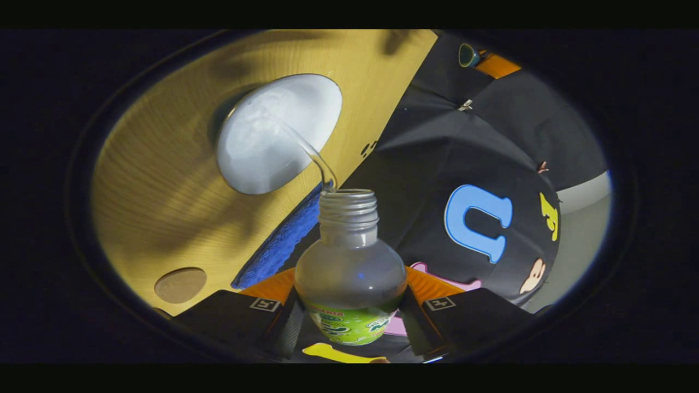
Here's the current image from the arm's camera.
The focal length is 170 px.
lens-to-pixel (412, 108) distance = 19.2 inches
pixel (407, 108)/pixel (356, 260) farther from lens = pixel (407, 108)
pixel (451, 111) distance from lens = 17.1 inches
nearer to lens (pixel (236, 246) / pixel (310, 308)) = pixel (310, 308)
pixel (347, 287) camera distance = 3.0 inches
